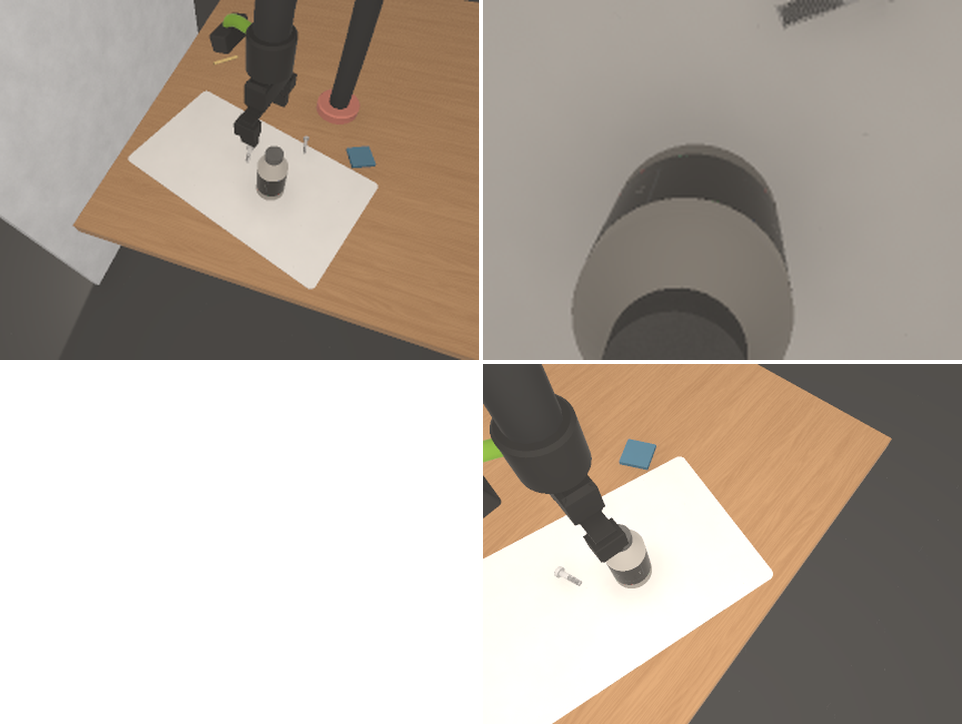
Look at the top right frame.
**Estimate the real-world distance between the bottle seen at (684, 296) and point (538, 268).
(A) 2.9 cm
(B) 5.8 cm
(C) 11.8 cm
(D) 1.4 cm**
(C)

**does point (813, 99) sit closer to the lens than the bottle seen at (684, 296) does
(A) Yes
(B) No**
(B)

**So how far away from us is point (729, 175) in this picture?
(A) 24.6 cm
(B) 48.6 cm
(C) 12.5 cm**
(A)

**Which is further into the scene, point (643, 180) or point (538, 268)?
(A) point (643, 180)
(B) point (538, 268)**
(B)

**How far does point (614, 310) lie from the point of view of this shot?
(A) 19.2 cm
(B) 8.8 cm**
(A)

